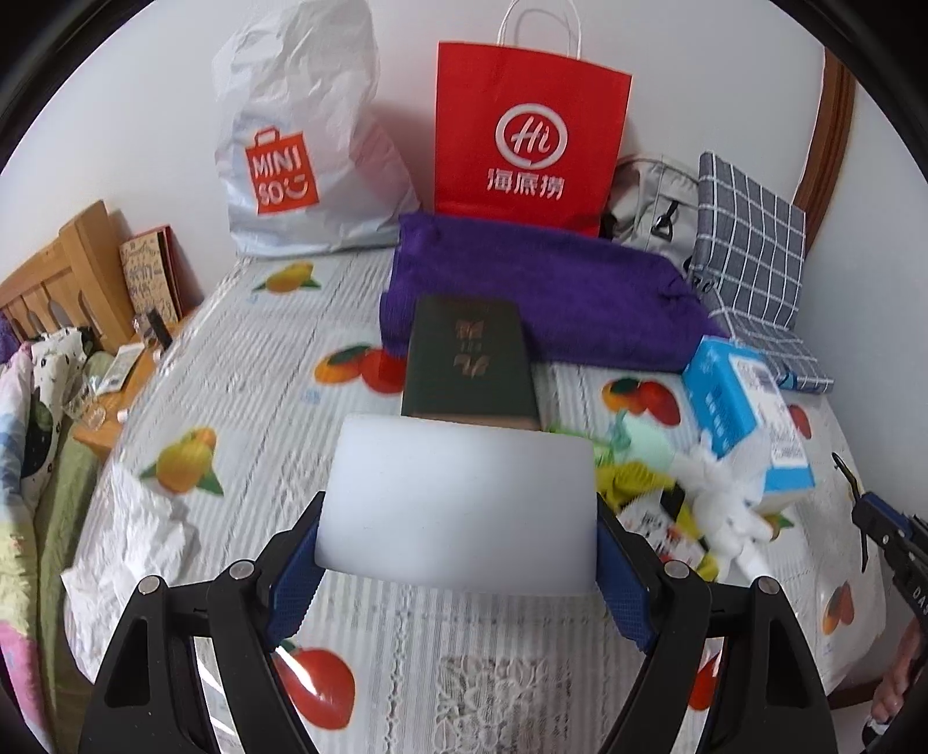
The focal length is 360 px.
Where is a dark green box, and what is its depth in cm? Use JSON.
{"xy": [467, 362], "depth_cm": 21.3}
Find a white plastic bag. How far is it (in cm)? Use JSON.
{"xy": [302, 138], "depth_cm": 25.4}
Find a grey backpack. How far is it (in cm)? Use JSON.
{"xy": [656, 196], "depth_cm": 37.6}
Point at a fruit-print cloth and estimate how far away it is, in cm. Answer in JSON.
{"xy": [244, 324], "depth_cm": 31.5}
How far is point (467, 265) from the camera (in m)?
0.373
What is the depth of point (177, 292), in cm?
55.5
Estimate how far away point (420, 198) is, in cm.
44.2
